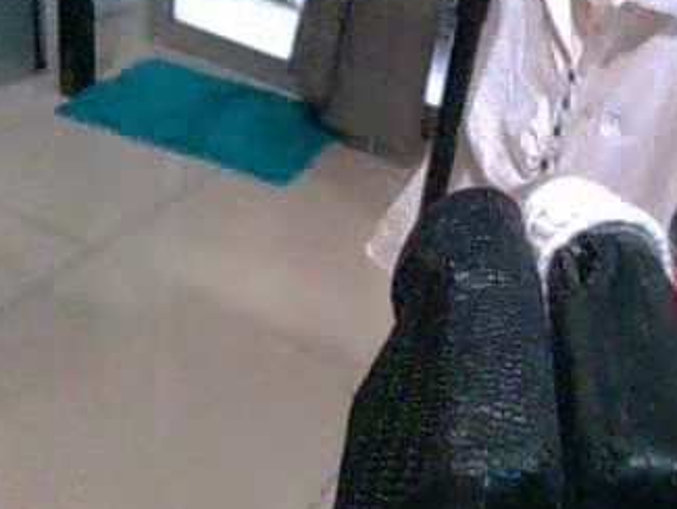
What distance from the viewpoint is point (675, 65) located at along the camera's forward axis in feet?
1.843

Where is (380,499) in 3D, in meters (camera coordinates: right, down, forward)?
(0.003, 0.017, 0.063)

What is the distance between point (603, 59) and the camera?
625 mm

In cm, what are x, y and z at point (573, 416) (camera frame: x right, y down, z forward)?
(1.8, 1.3, 6.6)

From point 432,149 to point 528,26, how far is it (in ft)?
0.461

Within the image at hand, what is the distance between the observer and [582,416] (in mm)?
65

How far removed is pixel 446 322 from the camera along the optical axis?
0.229 feet

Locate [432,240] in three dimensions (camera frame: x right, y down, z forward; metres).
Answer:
(0.009, -0.001, 0.082)

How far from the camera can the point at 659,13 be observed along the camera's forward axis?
556 millimetres

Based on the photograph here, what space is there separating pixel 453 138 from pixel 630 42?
0.201 m

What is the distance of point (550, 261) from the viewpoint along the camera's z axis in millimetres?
81

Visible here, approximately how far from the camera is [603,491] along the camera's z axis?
0.198ft

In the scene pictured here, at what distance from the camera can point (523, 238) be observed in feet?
0.268

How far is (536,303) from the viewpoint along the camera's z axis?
7.3 cm
